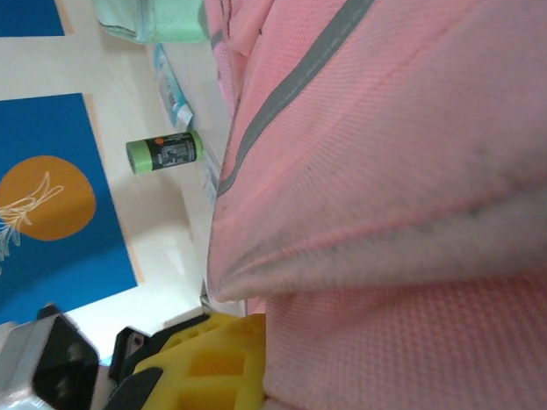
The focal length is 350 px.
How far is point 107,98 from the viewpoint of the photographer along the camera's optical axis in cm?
70.4

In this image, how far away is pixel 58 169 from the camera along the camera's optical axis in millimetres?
664

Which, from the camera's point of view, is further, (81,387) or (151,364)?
(81,387)

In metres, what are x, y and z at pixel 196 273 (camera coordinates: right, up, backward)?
(-0.183, -0.163, -0.820)

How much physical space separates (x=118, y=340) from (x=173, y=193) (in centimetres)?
57.6

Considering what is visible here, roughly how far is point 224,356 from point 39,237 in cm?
72.5

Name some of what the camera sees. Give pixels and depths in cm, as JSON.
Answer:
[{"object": "green cylinder", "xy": [163, 152], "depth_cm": 52.0}]

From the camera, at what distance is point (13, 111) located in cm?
62.4

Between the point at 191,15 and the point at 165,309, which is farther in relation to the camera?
the point at 165,309

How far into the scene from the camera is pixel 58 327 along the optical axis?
0.541ft

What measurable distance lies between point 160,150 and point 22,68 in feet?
1.160

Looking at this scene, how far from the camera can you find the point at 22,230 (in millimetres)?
638

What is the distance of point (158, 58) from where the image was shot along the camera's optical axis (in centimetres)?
60.2

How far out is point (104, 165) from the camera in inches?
27.83

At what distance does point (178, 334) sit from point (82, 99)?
2.112 ft

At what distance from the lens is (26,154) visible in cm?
63.6

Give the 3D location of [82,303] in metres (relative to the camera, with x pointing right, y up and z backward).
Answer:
(-0.387, -0.199, -0.693)

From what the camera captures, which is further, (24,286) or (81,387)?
(24,286)
